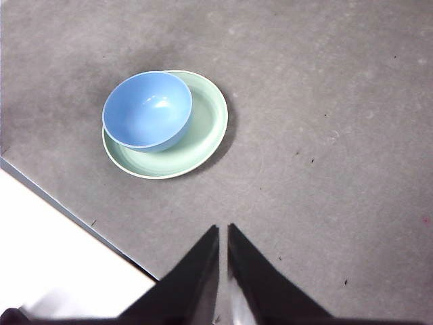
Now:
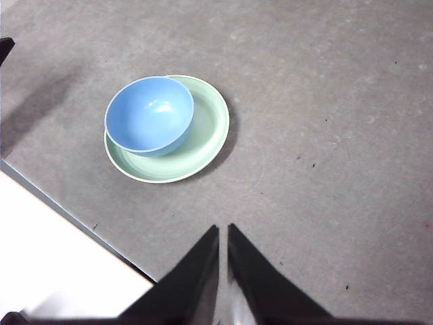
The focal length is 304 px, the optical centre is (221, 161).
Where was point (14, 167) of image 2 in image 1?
[12, 163]
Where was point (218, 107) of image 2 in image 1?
[216, 103]
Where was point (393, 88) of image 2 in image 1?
[392, 83]
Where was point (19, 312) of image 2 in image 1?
[18, 308]
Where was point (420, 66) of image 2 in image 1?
[419, 61]
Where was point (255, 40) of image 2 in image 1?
[254, 34]
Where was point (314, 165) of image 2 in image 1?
[313, 160]
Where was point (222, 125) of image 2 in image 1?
[221, 120]
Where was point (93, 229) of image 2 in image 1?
[92, 225]
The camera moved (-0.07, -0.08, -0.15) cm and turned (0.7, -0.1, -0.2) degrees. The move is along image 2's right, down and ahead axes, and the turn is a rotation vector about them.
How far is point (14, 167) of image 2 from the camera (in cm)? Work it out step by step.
Match in image 1: (12, 163)
Lens distortion: small
Corrected for the turn = (12, 163) rotated by (-0.7, 0.1, 0.2) degrees = (13, 166)
Shift in x = 13 - 14 = -1 px, too small to triangulate
Depth by eye ~ 50.4 cm
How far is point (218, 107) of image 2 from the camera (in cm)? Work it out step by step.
Match in image 1: (216, 103)
Lens distortion: small
Corrected for the turn = (216, 103) rotated by (-0.7, 0.1, 0.2) degrees = (217, 107)
Shift in x = 217 - 218 = -1 px, too small to triangulate
Depth by eye ~ 49.4 cm
